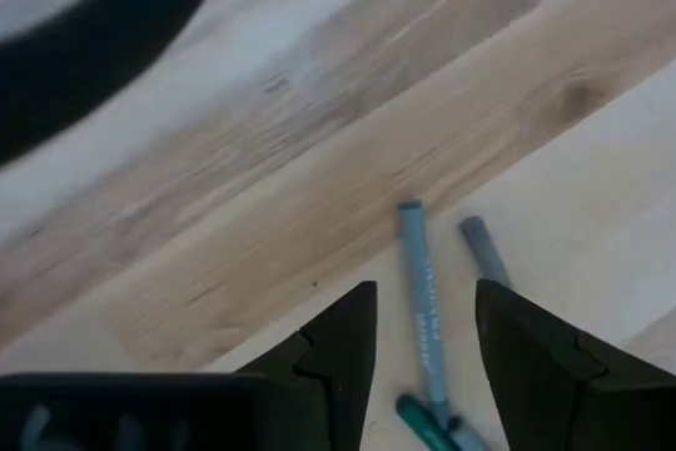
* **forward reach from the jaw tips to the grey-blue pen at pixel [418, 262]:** 3.8 cm
